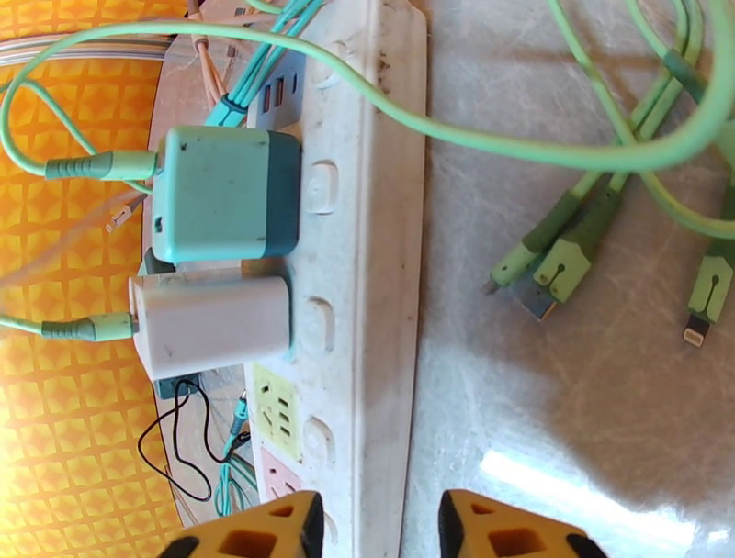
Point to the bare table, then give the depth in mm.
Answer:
(551, 441), 100 mm

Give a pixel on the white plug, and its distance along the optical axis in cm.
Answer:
(212, 329), 11.0 cm

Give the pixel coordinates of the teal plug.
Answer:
(225, 195)

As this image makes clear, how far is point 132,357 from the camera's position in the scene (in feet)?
1.727

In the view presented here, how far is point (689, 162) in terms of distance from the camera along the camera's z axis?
0.064 m

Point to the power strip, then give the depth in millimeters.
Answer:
(367, 230), 104 millimeters

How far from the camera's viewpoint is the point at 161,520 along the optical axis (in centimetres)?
57.2

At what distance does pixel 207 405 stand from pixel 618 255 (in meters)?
0.319

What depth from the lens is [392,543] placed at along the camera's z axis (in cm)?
13.9

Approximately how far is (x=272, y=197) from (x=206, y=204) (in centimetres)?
2.2

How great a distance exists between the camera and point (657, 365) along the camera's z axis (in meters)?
0.077

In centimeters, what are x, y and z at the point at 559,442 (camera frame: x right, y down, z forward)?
(5.2, 4.1, 9.8)

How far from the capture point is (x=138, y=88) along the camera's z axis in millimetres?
437

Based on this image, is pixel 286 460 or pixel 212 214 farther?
pixel 286 460

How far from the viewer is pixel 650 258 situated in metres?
0.076

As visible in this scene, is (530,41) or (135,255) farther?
(135,255)

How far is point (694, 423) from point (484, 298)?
74 mm

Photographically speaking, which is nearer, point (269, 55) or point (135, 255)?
point (269, 55)

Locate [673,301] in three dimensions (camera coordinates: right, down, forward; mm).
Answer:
(71, 0, 73)

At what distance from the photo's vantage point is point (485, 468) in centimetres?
11.7

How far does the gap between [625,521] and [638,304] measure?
0.065 m
